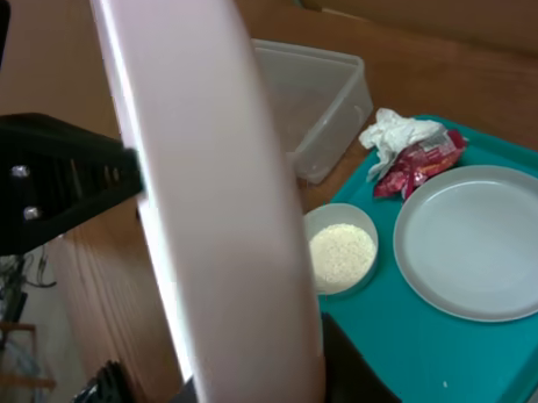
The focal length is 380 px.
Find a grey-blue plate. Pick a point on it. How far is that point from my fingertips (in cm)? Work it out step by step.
Where the fingertips would meet: pixel (284, 330), depth ≈ 9.5 cm
Grey-blue plate: pixel (488, 243), depth ≈ 42.5 cm
Ahead = object depth - fingertip depth = 42.5 - 9.5 = 33.0 cm
Right of the fingertips ≈ 23.1 cm
Down from the fingertips ≈ 2.3 cm
Total distance = √(ahead² + right² + down²) = √(33.0² + 23.1² + 2.3²) = 40.3 cm
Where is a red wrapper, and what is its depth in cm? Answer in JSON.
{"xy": [417, 160], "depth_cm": 47.2}
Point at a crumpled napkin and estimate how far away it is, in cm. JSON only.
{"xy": [399, 131], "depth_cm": 49.1}
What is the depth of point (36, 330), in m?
2.136
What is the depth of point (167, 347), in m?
0.560
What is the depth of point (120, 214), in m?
0.788
